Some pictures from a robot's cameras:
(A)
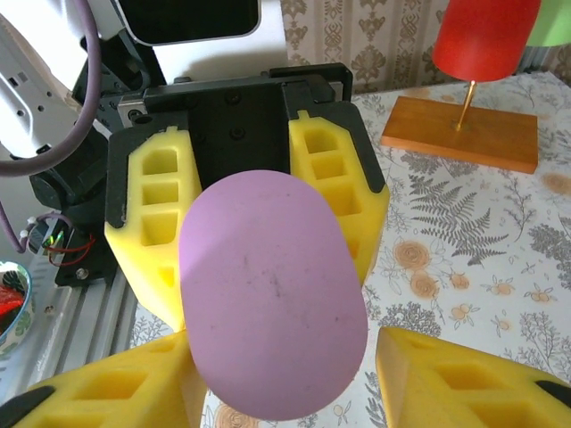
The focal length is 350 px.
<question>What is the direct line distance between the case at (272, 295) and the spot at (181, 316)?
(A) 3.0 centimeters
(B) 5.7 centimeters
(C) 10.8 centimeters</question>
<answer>(A) 3.0 centimeters</answer>
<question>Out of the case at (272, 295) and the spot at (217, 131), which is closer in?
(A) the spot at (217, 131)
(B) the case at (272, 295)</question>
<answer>(B) the case at (272, 295)</answer>
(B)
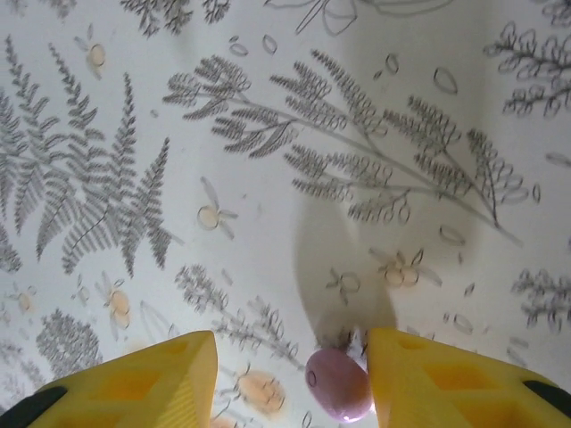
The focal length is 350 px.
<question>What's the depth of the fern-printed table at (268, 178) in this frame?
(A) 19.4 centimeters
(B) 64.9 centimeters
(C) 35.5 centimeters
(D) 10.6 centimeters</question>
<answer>(D) 10.6 centimeters</answer>
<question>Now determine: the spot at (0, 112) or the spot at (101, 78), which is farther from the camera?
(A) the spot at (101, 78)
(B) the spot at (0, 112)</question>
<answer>(B) the spot at (0, 112)</answer>
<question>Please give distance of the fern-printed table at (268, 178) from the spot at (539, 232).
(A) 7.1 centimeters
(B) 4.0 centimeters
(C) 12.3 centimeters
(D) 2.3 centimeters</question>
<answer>(A) 7.1 centimeters</answer>
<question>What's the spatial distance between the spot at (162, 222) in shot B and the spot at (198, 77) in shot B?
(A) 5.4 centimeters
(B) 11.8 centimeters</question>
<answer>(A) 5.4 centimeters</answer>
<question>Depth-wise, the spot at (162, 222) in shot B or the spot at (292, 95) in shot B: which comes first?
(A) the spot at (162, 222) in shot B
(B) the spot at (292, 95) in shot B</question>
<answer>(B) the spot at (292, 95) in shot B</answer>
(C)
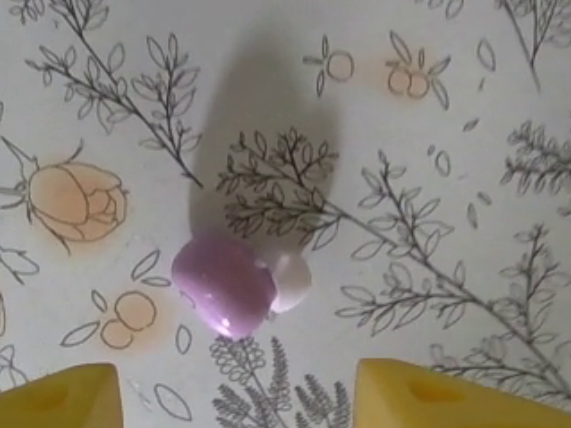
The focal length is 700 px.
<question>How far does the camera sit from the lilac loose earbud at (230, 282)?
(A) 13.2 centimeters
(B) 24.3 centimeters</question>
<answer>(A) 13.2 centimeters</answer>
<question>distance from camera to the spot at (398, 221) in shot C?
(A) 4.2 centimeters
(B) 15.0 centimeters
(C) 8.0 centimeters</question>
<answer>(B) 15.0 centimeters</answer>
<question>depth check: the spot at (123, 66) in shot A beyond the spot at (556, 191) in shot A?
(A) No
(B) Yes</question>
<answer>(A) No</answer>
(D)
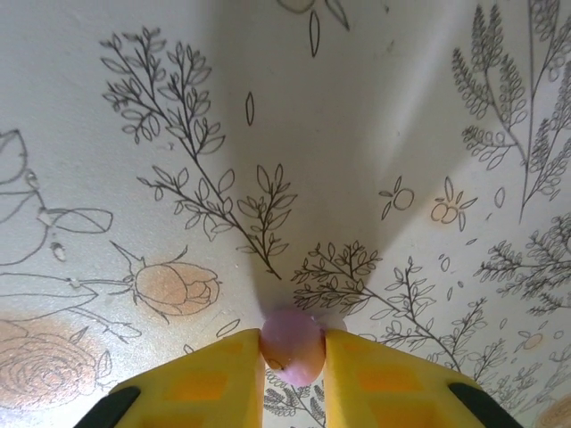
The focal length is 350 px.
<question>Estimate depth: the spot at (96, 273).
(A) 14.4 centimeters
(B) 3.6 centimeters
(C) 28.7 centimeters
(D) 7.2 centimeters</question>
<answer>(D) 7.2 centimeters</answer>
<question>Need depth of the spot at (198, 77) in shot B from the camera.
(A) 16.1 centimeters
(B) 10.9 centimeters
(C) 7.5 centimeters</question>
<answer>(B) 10.9 centimeters</answer>
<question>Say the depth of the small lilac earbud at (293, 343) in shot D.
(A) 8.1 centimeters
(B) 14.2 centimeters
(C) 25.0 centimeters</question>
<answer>(A) 8.1 centimeters</answer>
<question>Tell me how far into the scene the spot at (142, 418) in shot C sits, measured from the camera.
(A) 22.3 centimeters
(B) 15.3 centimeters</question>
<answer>(B) 15.3 centimeters</answer>
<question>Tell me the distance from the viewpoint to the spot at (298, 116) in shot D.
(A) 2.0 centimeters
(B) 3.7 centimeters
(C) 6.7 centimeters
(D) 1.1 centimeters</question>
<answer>(C) 6.7 centimeters</answer>
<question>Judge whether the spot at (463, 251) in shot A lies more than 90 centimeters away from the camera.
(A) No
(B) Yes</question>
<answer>(A) No</answer>
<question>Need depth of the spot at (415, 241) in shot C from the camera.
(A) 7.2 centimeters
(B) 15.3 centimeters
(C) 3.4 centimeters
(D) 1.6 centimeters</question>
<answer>(B) 15.3 centimeters</answer>
